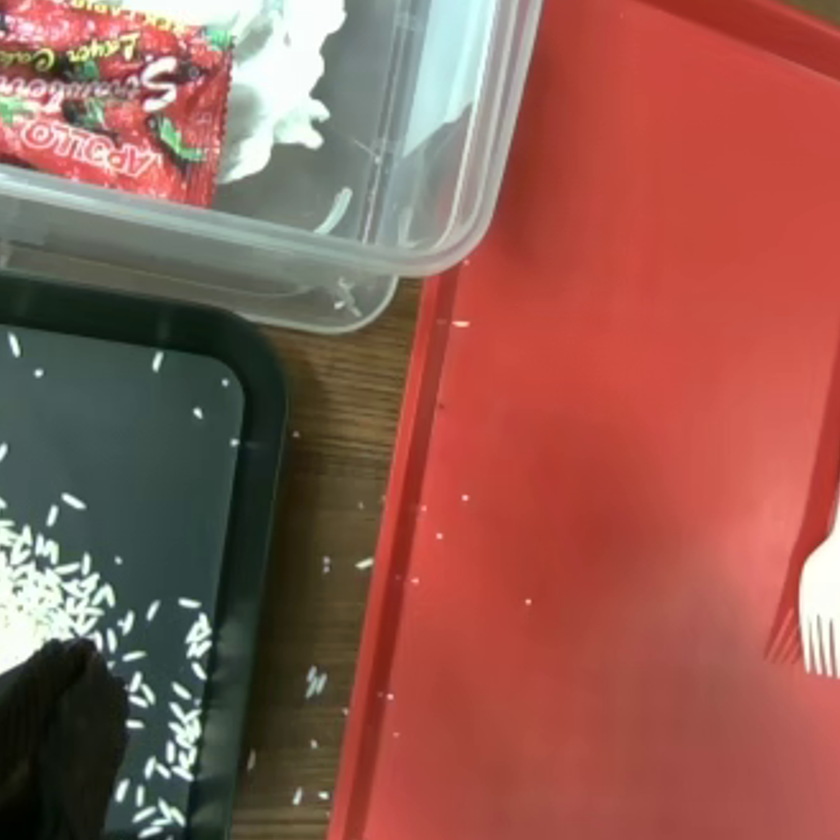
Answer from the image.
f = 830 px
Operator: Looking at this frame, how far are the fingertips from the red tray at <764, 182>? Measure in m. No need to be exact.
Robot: 0.30 m
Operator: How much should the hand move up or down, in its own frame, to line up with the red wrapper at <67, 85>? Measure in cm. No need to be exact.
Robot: 5 cm up
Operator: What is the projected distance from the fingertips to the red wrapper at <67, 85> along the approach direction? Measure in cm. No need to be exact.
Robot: 16 cm
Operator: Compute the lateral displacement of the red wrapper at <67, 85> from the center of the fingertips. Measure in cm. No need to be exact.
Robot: 12 cm left
